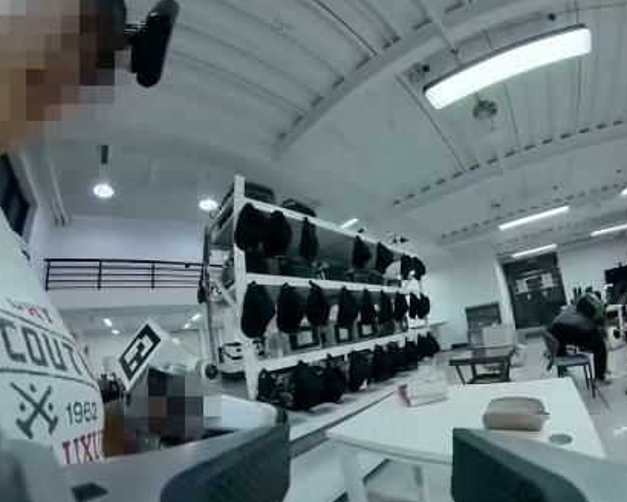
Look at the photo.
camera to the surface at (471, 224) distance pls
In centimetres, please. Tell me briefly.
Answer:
Looking through the camera, the surface at (471, 224) is about 402.4 cm away.
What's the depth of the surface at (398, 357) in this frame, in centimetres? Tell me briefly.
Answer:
The distance from the camera to the surface at (398, 357) is 152.7 cm.
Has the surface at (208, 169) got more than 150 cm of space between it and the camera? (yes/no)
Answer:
yes
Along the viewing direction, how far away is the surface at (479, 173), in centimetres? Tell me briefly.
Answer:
From where the picture was taken, the surface at (479, 173) is about 250.0 cm away.
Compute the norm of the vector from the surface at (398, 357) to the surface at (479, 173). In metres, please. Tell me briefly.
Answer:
distance from the surface at (398, 357) to the surface at (479, 173) is roughly 2.553 m
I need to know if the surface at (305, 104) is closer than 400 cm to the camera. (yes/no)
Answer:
yes
